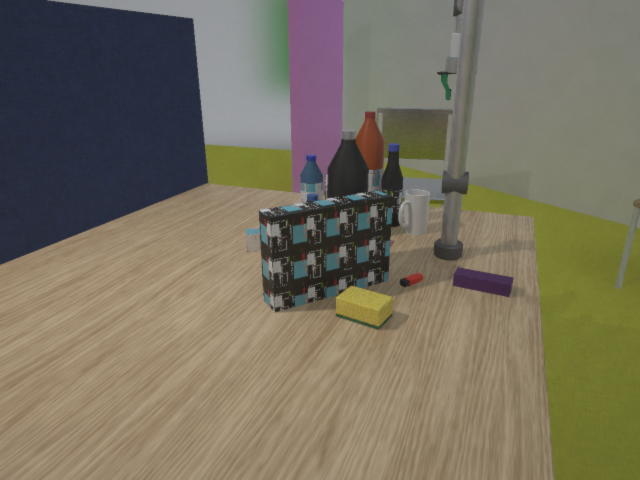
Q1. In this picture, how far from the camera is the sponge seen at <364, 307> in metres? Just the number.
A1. 0.831

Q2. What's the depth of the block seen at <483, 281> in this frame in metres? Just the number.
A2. 0.956

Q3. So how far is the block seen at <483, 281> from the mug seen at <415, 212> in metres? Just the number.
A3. 0.348

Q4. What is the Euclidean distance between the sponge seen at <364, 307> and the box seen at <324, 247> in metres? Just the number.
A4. 0.144

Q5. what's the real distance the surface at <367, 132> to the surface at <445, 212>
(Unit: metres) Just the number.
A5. 0.357

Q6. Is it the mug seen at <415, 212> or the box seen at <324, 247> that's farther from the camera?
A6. mug

